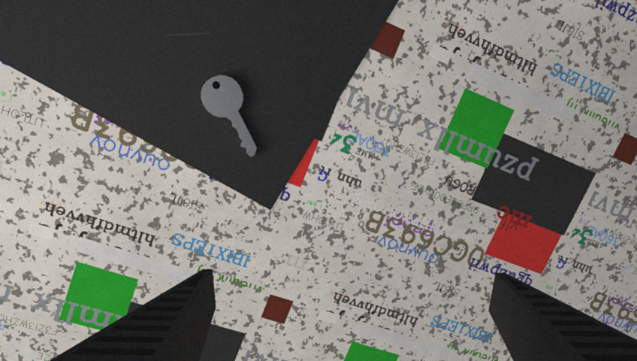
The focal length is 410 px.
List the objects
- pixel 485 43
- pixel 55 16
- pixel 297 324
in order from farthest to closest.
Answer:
1. pixel 297 324
2. pixel 485 43
3. pixel 55 16

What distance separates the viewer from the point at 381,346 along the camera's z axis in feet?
0.842

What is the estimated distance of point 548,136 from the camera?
240 millimetres

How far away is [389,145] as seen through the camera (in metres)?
0.229

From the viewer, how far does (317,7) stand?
20.8cm

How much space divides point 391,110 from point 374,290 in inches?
4.28

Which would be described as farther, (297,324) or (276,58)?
(297,324)

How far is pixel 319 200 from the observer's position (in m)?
0.231

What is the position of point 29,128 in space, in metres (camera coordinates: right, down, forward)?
(-0.145, -0.026, 0.204)

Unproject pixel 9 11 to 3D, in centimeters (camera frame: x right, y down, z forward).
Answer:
(-14.6, -8.0, 19.2)

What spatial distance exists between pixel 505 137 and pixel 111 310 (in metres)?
0.247

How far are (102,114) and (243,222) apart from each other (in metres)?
0.091

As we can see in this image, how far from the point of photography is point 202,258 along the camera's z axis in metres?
0.230

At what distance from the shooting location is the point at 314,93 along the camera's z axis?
0.217 m

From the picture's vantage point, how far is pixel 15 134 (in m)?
0.204

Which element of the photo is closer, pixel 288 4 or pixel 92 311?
pixel 288 4

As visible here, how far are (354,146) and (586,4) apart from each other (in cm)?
15.1

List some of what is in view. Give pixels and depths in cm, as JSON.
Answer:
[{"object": "key", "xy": [227, 107], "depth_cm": 21.0}]
